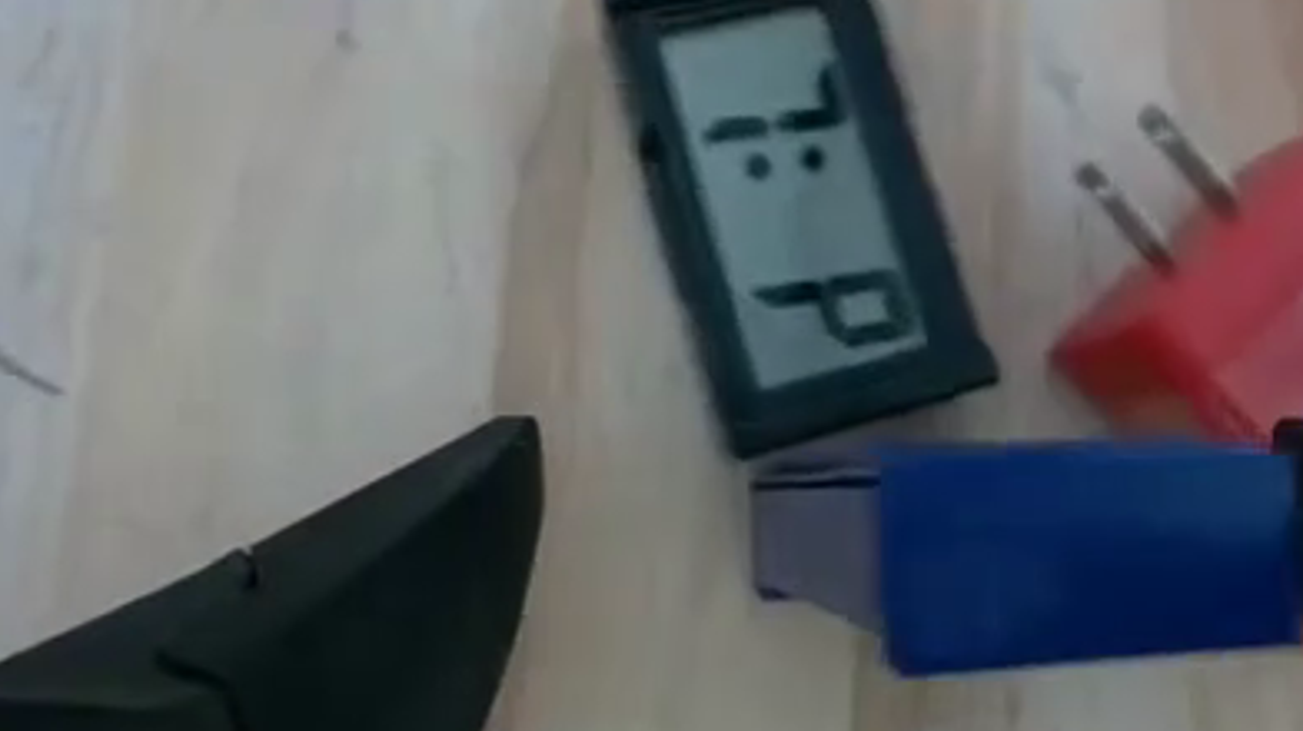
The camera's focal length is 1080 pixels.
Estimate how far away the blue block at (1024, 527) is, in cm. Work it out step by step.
Actual size ≈ 1.6 cm
Edges: (1023, 444), (1027, 666)
Size in the image = √((1027 − 1023)² + (666 − 444)²) = 222 px
Depth = focal length × actual size ÷ size in the image = 1080 × 1.6 ÷ 222 = 7.8 cm
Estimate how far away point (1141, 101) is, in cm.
16.6
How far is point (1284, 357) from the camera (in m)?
0.13
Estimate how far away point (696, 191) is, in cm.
13.4
